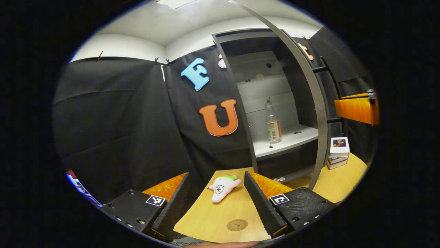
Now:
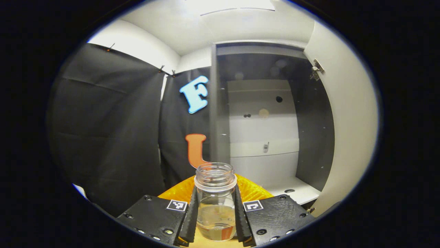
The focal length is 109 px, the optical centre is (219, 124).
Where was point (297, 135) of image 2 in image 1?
[290, 90]
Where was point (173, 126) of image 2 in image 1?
[185, 105]
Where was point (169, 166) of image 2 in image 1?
[192, 141]
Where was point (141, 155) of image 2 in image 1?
[164, 139]
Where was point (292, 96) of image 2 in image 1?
[278, 62]
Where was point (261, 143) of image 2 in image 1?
[264, 99]
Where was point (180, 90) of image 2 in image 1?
[181, 74]
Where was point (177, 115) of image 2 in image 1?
[186, 95]
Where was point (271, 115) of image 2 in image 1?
[265, 78]
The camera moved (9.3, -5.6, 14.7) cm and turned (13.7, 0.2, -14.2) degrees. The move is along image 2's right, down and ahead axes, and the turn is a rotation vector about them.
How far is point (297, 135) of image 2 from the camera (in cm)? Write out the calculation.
In image 1: (290, 90)
Lens distortion: too large to triangulate
Estimated depth: about 46.2 cm
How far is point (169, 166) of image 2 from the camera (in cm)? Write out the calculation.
In image 1: (192, 141)
Lens distortion: too large to triangulate
Estimated depth: about 80.0 cm
